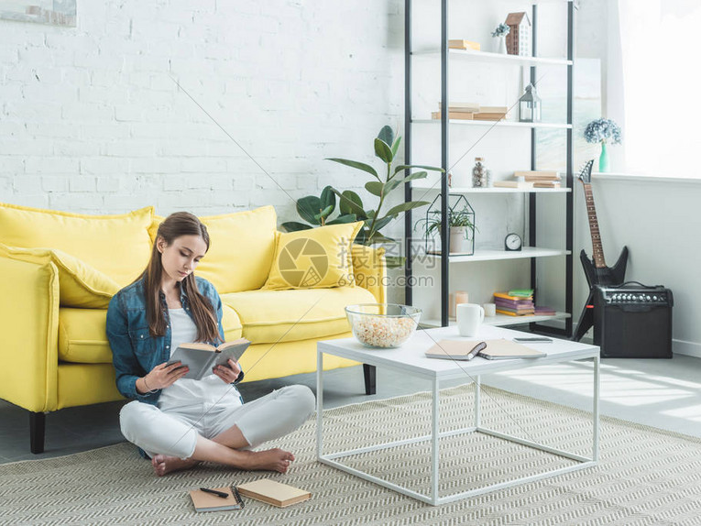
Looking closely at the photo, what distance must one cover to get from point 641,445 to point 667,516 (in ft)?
2.12

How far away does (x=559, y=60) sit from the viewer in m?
4.69

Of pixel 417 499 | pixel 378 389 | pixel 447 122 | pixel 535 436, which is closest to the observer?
pixel 417 499

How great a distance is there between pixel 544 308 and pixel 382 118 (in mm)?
1458

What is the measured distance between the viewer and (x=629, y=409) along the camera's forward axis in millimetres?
3366

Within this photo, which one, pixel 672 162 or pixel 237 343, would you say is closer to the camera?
pixel 237 343

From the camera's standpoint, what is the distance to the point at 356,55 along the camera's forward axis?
4527mm

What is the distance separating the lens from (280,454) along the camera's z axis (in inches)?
99.9

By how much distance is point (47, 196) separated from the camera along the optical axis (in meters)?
3.63

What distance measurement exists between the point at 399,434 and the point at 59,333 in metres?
1.18

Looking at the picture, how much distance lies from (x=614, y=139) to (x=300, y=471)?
3.10 meters

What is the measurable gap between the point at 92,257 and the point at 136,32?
1152 millimetres

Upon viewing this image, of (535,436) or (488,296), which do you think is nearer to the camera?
(535,436)

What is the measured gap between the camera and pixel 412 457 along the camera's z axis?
274 cm

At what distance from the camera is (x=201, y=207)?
13.3ft

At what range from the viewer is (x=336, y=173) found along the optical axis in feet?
14.8

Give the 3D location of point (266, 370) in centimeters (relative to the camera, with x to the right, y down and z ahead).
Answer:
(-32, 40, 323)

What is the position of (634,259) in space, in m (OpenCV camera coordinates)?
(1.54, -0.02, 4.67)

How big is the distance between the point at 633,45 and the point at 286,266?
8.38ft

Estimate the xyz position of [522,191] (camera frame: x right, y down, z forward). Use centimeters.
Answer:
(93, -39, 465)

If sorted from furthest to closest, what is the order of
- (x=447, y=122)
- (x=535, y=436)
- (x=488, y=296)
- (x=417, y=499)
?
(x=488, y=296)
(x=447, y=122)
(x=535, y=436)
(x=417, y=499)

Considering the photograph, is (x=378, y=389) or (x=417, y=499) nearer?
(x=417, y=499)

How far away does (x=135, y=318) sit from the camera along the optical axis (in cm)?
259
